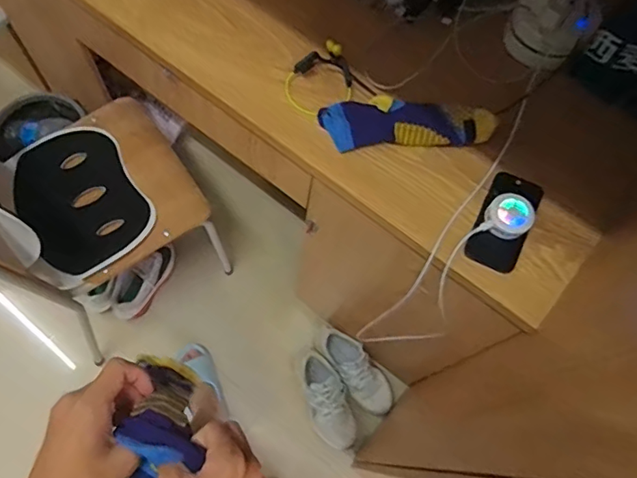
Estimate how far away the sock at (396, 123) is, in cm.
74.6
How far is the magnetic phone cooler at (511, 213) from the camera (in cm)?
69.9
